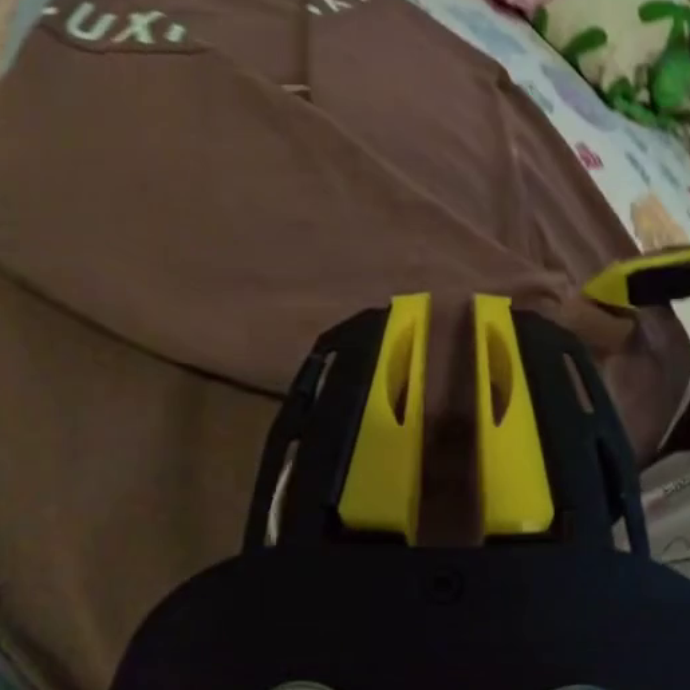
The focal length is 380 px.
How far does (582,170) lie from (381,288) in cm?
44.6

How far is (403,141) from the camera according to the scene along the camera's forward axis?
1.240 feet

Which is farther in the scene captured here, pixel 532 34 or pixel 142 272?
pixel 532 34

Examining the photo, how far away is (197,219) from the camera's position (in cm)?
29.3

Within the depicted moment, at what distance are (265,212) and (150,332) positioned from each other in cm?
13.4

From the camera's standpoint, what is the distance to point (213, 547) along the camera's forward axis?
9.11 inches

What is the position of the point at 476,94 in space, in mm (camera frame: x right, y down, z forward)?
(177, -369, 451)

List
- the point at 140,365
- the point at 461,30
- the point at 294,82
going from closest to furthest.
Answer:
the point at 140,365 < the point at 294,82 < the point at 461,30

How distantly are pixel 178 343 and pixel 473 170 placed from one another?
36.1 cm

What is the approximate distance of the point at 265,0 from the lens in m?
0.395

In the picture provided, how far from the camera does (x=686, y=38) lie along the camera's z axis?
526mm

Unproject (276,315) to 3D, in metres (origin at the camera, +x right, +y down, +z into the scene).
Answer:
(-0.052, -0.021, 0.288)

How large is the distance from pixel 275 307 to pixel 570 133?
0.647 meters

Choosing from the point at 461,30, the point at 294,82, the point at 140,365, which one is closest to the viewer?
the point at 140,365

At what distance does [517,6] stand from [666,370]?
101.2cm

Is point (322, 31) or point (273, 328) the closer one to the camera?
point (273, 328)

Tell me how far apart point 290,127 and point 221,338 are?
0.722ft

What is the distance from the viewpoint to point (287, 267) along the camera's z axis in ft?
0.989

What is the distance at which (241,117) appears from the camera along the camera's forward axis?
331 millimetres

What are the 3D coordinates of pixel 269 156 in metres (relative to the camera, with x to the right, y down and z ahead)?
(-0.078, -0.170, 0.327)

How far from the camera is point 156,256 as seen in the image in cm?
27.6

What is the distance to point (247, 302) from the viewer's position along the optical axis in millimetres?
285

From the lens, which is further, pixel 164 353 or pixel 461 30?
pixel 461 30
